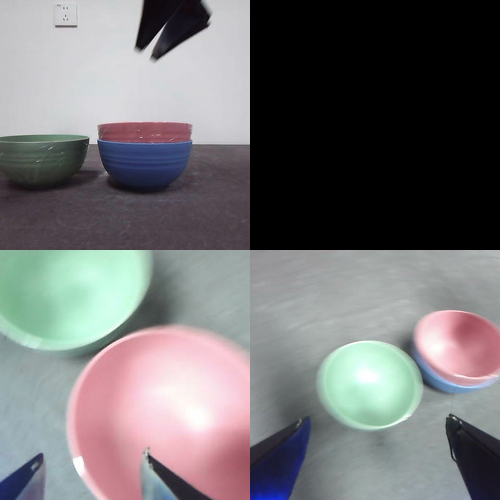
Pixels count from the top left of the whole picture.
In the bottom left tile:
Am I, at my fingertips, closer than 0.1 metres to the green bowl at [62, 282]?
nope
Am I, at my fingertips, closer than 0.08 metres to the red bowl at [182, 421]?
nope
